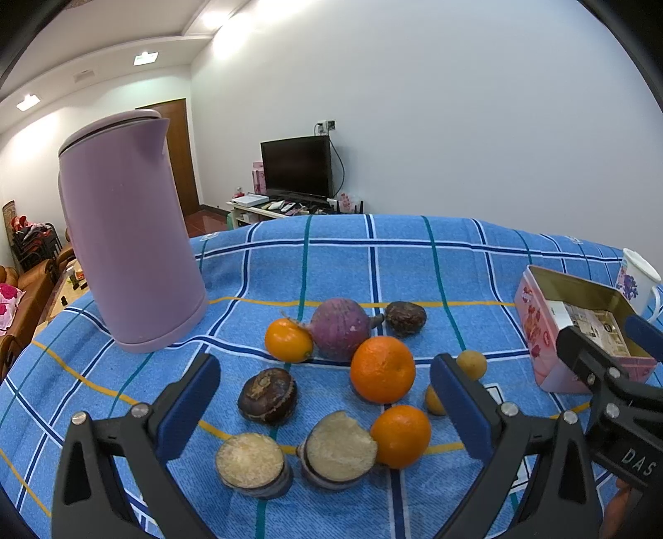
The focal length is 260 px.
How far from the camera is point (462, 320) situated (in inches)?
9.18

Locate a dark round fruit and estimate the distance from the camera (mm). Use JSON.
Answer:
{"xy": [267, 396], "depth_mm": 148}

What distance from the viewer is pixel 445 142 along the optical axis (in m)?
1.08

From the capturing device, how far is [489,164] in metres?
0.96

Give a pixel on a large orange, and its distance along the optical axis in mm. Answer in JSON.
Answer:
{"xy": [382, 369], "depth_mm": 152}

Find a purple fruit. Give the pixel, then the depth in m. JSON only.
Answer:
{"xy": [340, 332], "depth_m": 0.179}

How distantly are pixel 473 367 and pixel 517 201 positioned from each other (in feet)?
4.03

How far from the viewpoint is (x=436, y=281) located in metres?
0.27

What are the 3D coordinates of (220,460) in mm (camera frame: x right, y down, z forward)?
(-55, 93, 101)

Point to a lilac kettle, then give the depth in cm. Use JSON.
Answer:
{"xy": [124, 241], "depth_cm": 16.8}

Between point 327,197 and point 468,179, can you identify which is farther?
point 327,197

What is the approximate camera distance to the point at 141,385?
17.0cm

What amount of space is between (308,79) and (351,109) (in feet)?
1.64

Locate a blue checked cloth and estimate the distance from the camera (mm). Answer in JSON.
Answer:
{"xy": [414, 257], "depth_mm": 288}

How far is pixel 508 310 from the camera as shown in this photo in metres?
0.24

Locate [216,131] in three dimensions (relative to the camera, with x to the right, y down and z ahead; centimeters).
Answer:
(-142.4, -201.1, 269.0)

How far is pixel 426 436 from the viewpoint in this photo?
0.389 feet

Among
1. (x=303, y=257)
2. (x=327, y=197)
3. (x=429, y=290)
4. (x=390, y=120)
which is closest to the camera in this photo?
(x=429, y=290)

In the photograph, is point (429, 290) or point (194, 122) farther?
point (194, 122)

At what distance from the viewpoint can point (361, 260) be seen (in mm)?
291

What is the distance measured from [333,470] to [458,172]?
4.597 feet

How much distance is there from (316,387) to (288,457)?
0.199 ft
